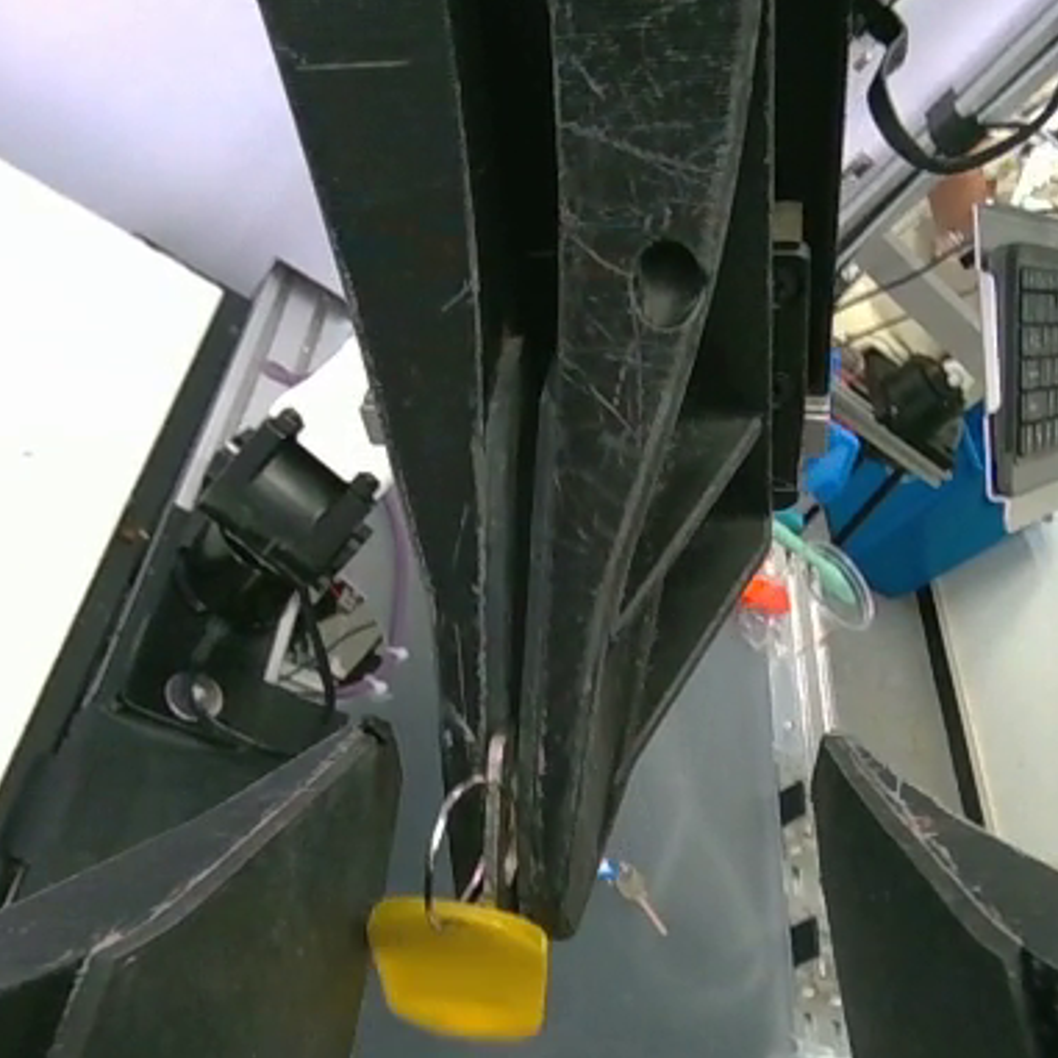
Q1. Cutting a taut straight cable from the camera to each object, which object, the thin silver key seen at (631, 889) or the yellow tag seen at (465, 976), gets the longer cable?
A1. the thin silver key

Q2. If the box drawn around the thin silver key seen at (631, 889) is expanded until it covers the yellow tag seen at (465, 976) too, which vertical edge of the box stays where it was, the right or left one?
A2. right

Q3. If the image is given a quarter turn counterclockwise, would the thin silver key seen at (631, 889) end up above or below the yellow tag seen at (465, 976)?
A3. above

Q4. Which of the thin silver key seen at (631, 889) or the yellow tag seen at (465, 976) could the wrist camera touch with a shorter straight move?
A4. the yellow tag

